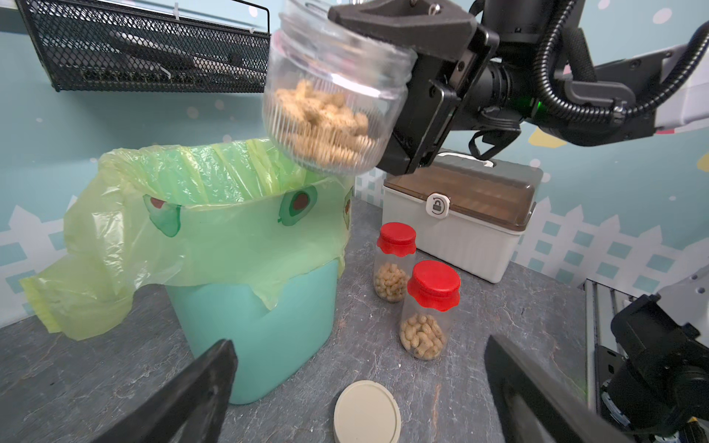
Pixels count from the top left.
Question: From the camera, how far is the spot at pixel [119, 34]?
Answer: 30.1 centimeters

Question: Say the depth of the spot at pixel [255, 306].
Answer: 23.9 centimeters

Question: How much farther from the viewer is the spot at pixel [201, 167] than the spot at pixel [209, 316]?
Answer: 10.9 centimeters

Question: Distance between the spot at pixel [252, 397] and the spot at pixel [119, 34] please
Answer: 44.4 centimeters

